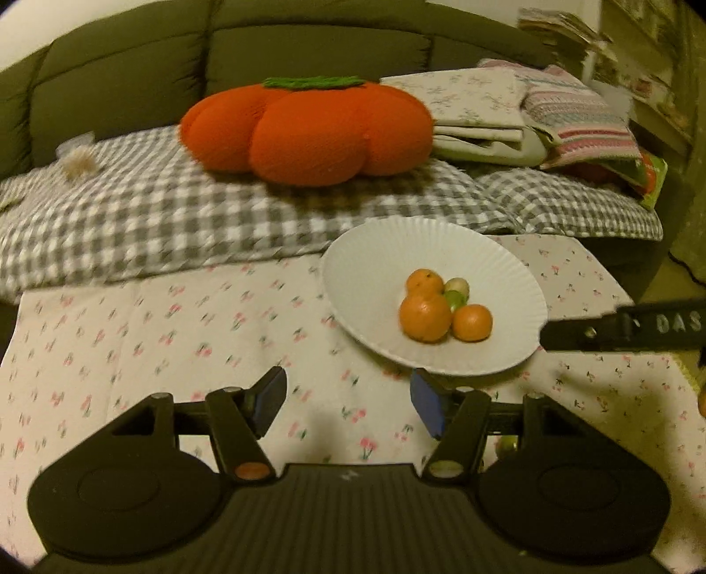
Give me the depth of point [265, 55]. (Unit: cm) Roughly 63.8 cm.
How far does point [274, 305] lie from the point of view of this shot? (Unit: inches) 11.9 in or so.
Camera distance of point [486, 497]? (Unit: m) Close to 0.049 m.
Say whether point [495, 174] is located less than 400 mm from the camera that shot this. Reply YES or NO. NO
